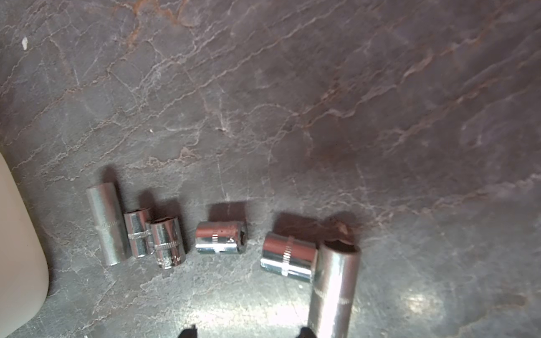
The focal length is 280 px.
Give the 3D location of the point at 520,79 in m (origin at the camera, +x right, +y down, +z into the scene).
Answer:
(0.101, -0.033, 0.129)

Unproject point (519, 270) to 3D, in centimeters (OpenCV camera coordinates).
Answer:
(10.9, 4.3, 13.4)

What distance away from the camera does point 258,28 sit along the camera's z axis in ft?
0.488

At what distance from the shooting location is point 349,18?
0.140m

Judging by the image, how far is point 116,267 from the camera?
181 millimetres

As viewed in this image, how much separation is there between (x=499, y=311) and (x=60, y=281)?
27.2 centimetres

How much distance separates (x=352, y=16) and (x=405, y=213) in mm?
90

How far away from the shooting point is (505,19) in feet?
0.421

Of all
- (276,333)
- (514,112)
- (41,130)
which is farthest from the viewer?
(41,130)

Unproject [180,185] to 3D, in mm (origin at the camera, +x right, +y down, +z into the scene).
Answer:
(-55, 10, 166)

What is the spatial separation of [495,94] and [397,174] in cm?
4.8

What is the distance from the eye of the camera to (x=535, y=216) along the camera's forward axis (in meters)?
0.131

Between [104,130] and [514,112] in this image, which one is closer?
[514,112]

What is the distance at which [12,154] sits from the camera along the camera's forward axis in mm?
192

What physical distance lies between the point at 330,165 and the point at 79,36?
0.170 m

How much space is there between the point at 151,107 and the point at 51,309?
0.174 meters

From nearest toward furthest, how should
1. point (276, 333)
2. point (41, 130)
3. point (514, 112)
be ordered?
1. point (514, 112)
2. point (276, 333)
3. point (41, 130)

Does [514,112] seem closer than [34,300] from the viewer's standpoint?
Yes

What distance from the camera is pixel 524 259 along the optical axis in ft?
0.438

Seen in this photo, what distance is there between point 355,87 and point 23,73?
8.56 inches

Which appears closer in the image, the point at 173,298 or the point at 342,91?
the point at 342,91

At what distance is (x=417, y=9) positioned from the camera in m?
0.134

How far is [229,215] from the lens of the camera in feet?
0.528
